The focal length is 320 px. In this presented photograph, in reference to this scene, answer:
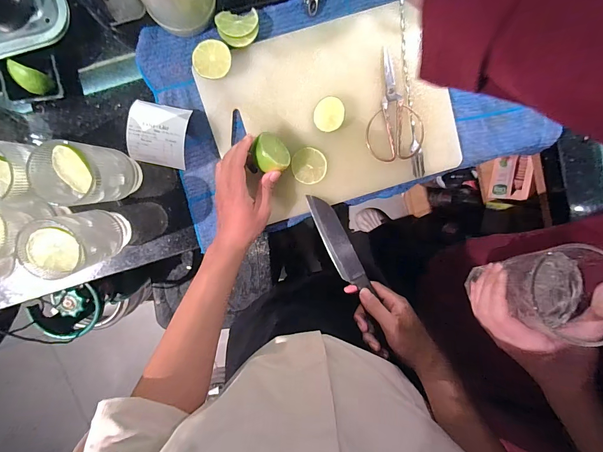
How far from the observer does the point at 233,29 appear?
0.414 m

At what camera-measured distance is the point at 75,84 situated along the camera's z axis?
0.447 meters

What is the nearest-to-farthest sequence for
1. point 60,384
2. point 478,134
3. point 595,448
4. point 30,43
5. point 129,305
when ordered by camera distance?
point 595,448 → point 30,43 → point 478,134 → point 129,305 → point 60,384

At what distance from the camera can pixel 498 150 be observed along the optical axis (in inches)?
19.12

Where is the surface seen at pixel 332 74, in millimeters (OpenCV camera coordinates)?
(43, -212, 444)

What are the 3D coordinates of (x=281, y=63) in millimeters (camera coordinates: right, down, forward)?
(-27, -224, 436)

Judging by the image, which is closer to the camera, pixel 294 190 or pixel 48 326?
pixel 294 190

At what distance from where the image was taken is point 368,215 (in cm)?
122.4

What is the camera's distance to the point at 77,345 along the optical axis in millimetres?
1245

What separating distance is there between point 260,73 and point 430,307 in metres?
0.540

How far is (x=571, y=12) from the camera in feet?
0.638

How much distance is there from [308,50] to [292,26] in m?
0.041

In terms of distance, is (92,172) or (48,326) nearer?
(92,172)

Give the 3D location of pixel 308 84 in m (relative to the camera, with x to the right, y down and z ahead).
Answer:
(0.009, -0.199, 0.444)

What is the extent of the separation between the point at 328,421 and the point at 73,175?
35.3cm

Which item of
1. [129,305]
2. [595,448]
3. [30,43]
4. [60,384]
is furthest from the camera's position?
[60,384]

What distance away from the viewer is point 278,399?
288 mm

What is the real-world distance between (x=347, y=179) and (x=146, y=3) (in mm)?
336

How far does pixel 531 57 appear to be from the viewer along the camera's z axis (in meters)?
0.222

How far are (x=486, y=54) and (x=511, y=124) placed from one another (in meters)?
0.302

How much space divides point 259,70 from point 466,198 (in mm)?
783

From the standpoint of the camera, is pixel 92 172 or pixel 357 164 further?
pixel 357 164

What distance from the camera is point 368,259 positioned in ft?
4.106
